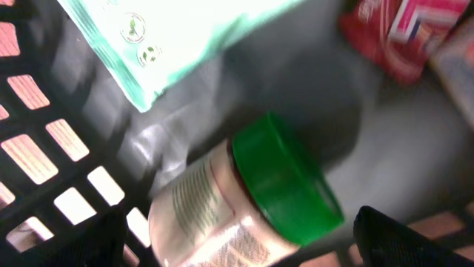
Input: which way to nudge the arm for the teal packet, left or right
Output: left
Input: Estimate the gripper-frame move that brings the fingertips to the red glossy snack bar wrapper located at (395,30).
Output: right: 78 millimetres, up: 66 millimetres and forward: 56 millimetres
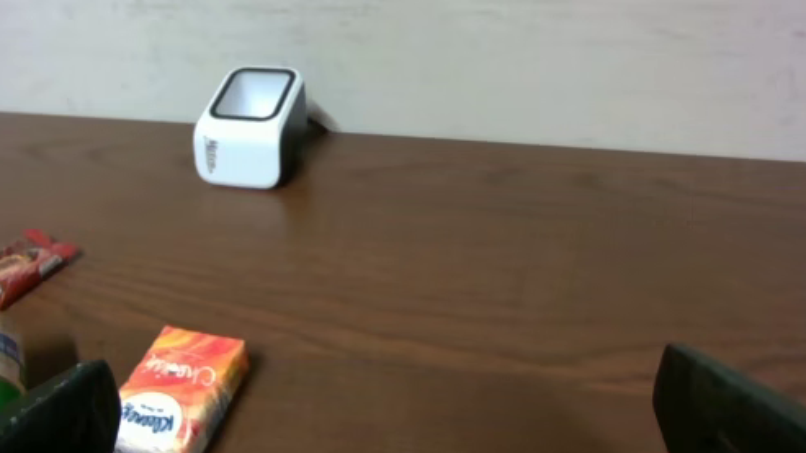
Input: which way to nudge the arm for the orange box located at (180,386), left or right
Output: left
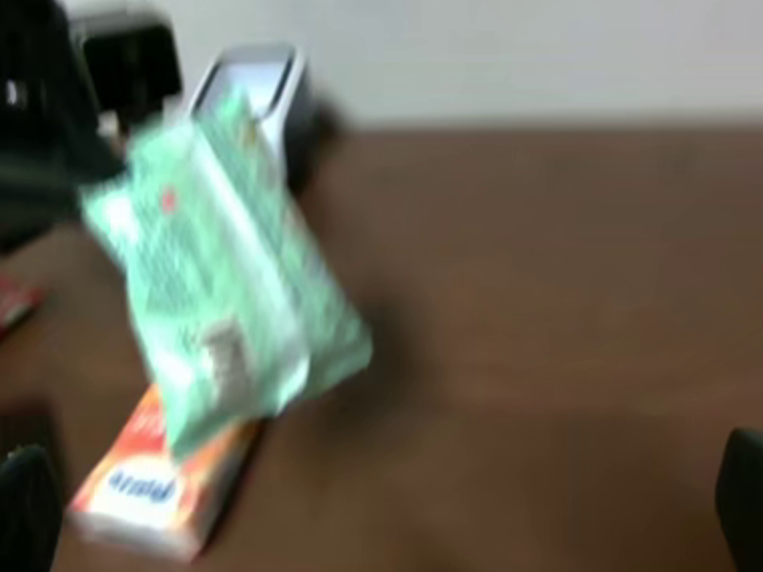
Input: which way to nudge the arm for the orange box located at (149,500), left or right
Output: left
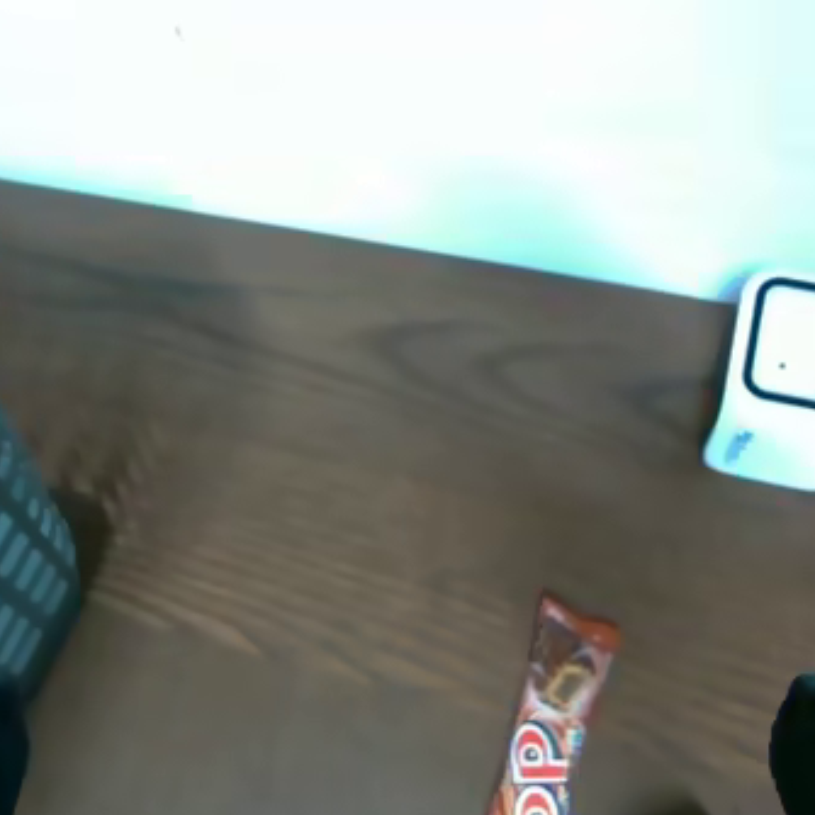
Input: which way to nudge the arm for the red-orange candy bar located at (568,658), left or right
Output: right
